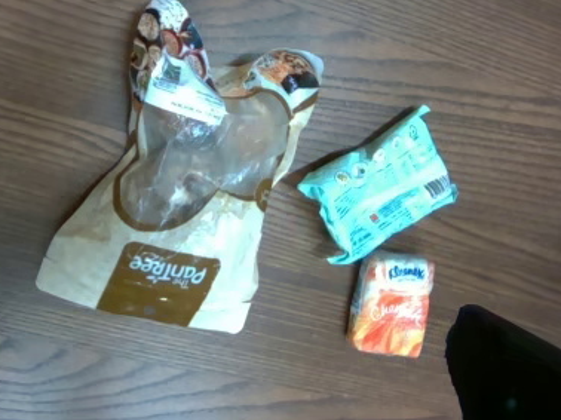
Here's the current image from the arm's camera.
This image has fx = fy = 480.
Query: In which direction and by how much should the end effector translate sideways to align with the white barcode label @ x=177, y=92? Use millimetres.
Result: left 24 millimetres
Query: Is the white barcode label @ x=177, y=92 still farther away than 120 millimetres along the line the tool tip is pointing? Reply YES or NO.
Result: YES
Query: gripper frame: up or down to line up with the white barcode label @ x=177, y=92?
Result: down
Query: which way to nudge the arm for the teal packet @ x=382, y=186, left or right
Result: right
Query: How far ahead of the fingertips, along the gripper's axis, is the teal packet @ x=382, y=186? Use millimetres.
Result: 236 millimetres
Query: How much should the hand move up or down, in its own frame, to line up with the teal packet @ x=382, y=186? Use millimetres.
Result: down 103 millimetres
